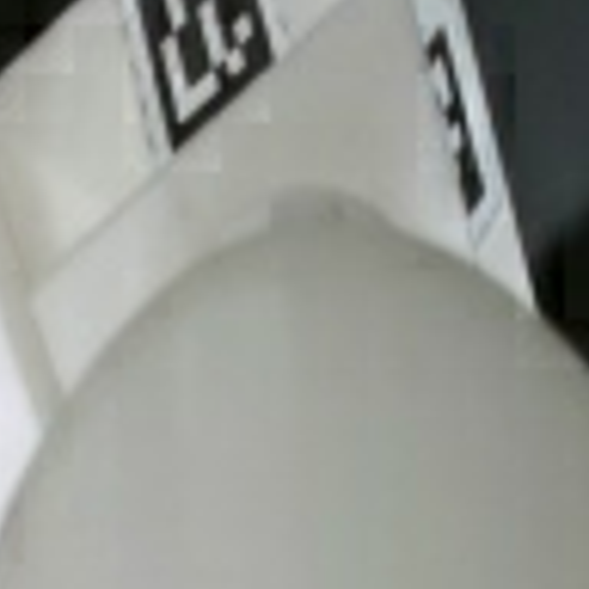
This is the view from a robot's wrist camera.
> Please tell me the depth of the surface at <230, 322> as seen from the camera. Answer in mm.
71 mm
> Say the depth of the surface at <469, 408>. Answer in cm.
6.9 cm
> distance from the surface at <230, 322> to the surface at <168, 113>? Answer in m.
0.103 m
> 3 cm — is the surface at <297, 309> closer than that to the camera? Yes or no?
No
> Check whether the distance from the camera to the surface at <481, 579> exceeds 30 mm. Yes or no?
Yes
